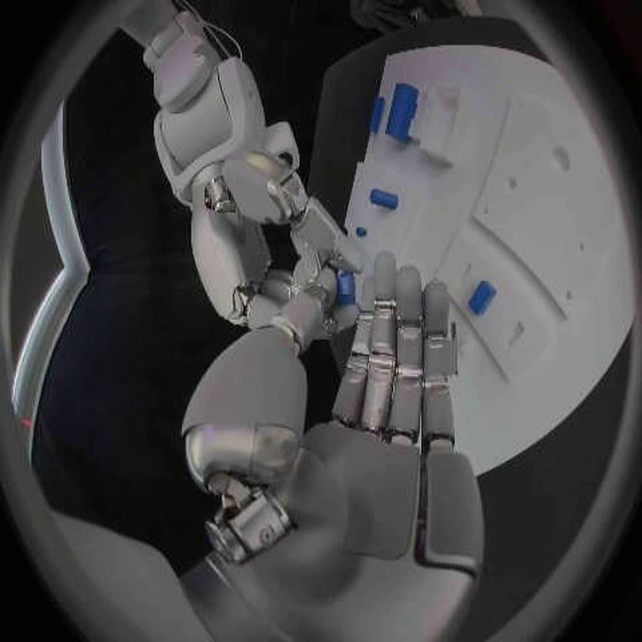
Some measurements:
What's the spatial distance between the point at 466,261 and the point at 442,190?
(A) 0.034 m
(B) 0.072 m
B

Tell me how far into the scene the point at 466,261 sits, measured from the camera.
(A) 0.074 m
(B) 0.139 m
B

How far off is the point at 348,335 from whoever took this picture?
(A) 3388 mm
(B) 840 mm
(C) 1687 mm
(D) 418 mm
D

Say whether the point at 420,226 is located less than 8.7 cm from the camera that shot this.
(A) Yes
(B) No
B

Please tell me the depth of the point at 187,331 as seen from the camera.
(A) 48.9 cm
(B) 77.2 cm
B

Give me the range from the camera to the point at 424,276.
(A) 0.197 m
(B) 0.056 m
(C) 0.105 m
A

